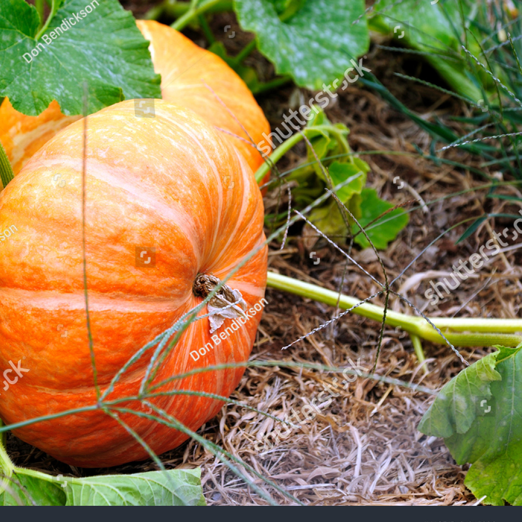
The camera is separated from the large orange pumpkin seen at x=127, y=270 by 0.998m.
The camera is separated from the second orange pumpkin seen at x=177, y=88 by 1.294m.
